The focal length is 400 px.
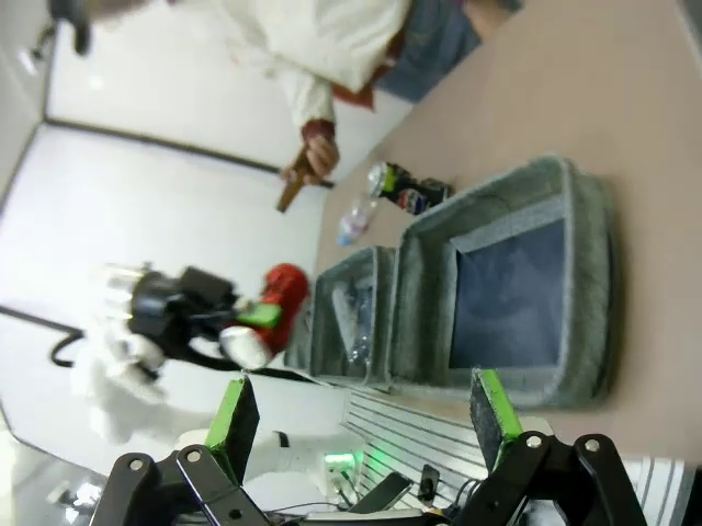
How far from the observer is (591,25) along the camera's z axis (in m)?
0.351

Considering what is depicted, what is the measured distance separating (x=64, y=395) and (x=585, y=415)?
1.820m

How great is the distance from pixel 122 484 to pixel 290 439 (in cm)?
104.1

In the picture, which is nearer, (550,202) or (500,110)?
(550,202)

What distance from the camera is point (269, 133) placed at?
70.53 inches

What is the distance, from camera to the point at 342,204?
114.2 cm

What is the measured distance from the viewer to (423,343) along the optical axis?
51.5 centimetres

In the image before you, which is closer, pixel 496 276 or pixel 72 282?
pixel 496 276

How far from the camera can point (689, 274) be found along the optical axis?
0.233 metres

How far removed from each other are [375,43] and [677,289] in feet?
2.151

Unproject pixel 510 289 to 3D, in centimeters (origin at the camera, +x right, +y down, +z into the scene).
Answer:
(17.6, 2.1, 43.0)

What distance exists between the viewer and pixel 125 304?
40.0 centimetres

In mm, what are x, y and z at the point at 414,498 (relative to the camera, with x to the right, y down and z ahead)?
(117, 456, 707)

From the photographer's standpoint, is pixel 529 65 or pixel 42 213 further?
pixel 42 213

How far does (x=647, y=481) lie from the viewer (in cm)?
29.3

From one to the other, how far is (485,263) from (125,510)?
1.538 feet

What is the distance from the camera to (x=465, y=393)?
36.9 centimetres

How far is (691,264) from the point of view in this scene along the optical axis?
9.13 inches

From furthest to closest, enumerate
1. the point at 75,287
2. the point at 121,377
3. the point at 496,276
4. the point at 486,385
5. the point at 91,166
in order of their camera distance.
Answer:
the point at 91,166
the point at 75,287
the point at 496,276
the point at 121,377
the point at 486,385

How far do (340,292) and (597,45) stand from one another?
2.188ft

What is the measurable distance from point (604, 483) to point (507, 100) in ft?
1.781

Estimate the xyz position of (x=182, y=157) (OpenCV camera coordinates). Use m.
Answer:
(-0.842, -0.554, 1.758)

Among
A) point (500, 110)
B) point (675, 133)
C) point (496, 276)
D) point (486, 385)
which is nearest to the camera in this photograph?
point (486, 385)
